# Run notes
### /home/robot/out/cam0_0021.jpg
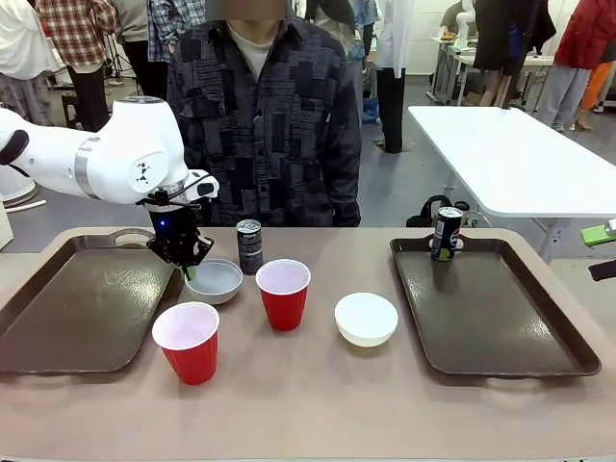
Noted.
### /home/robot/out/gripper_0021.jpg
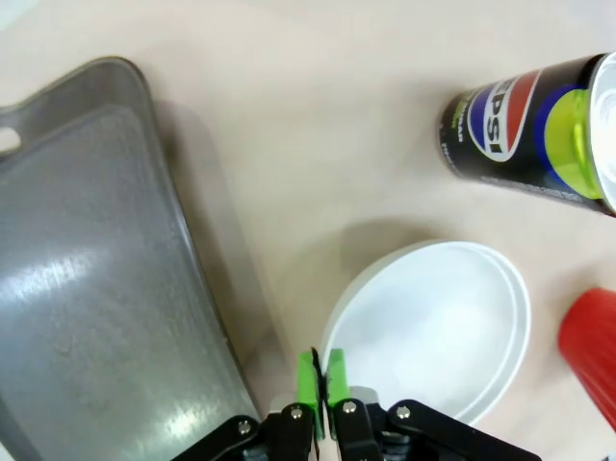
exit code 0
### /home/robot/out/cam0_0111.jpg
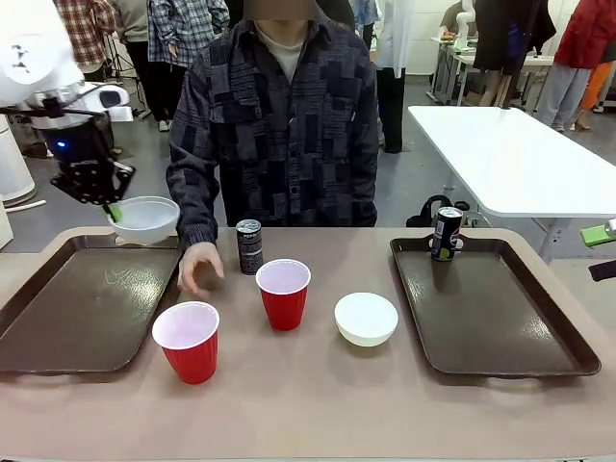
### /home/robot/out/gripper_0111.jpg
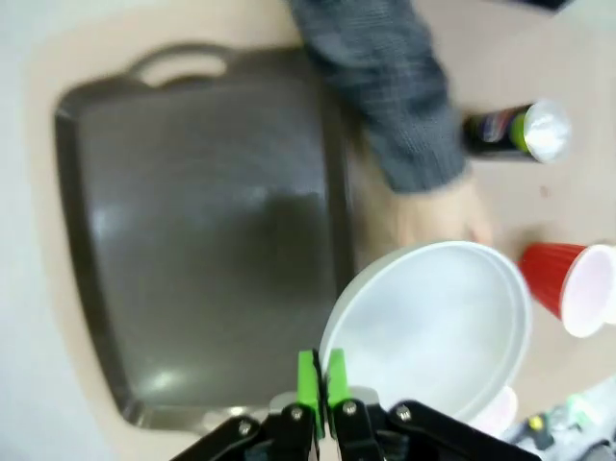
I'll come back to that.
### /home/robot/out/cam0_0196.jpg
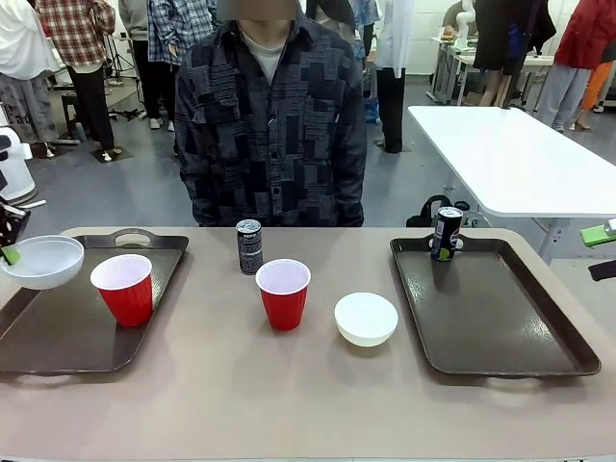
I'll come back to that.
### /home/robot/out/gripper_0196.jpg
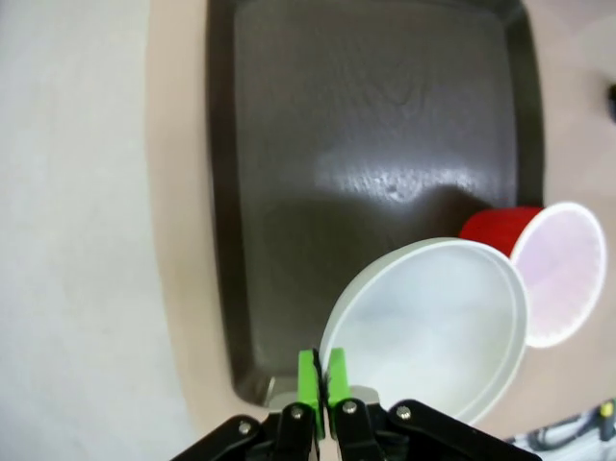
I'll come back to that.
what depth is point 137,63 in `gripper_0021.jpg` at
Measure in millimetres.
158 millimetres

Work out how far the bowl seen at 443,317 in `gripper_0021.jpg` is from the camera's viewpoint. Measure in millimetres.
154 millimetres

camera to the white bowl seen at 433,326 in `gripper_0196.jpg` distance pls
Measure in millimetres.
155 millimetres

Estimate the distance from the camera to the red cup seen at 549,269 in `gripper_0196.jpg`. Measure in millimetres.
240 millimetres

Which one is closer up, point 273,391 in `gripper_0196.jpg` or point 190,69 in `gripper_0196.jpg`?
point 190,69 in `gripper_0196.jpg`

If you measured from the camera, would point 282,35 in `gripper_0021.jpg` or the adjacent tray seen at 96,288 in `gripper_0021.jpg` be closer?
point 282,35 in `gripper_0021.jpg`

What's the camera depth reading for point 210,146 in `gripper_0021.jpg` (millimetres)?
170 millimetres

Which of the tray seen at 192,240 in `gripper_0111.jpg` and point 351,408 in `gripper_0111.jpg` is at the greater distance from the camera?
the tray seen at 192,240 in `gripper_0111.jpg`

